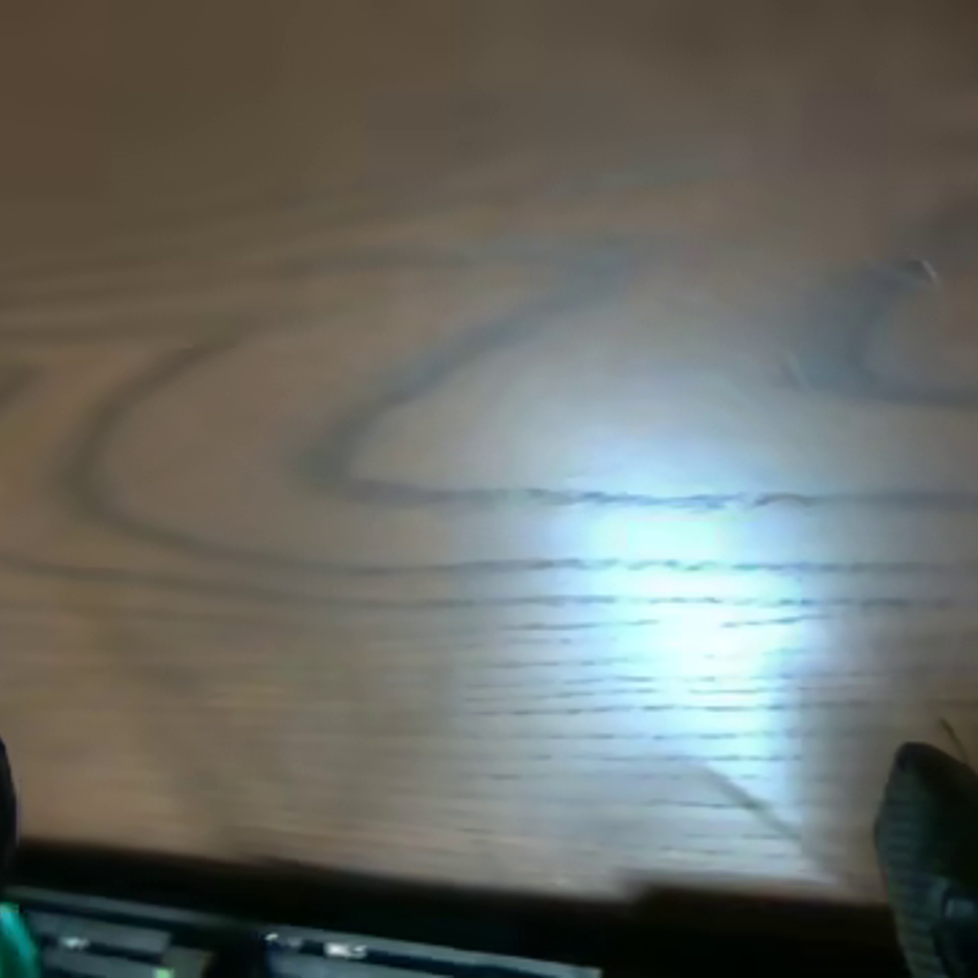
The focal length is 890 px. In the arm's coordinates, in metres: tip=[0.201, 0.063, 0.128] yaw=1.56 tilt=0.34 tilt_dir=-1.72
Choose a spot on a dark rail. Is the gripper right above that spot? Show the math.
Dark rail: at (403, 927)
Spot straight below the gripper: (638, 422)
Gap right in the image ≈ -0.063 m
Gap up in the image ≈ -0.188 m
Image right, in the arm's axes = (cos(yaw), sin(yaw)) = (cos(1.56), sin(1.56)) = (0.011, 1.000)
Image up, in the arm's axes = (-sin(yaw), cos(yaw)) = (-1.000, 0.011)
Move = gap right × image right + gap up × image up = -0.063 × (0.011, 1.000) + (-0.188) × (-1.000, 0.011) = (0.187, -0.065) m
Goal = tip + move = (0.201, 0.063) + (0.187, -0.065) = (0.388, -0.002) m
Length of the move = √(0.187² + (-0.065)²) = 0.198 m
Lined up (within 0.02 m)? 0.198 ≥ 0.02, so no
